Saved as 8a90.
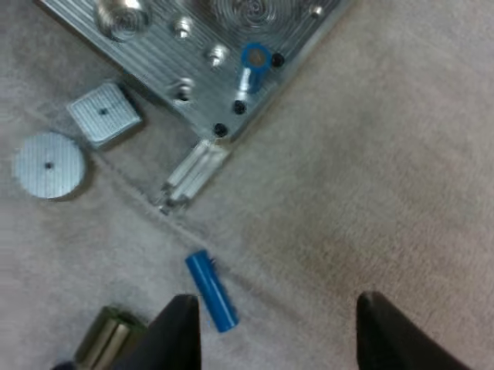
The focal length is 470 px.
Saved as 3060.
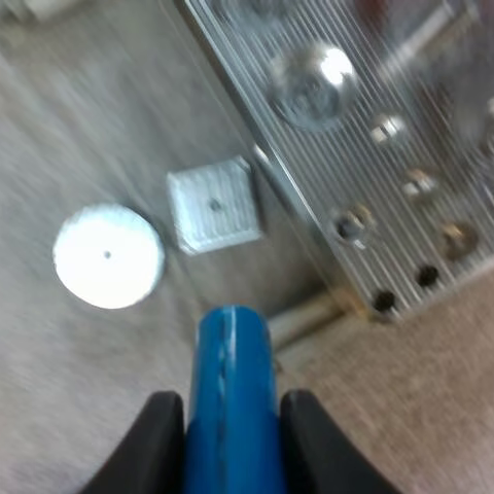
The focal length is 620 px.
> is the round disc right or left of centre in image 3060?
left
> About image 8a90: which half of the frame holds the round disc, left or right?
left
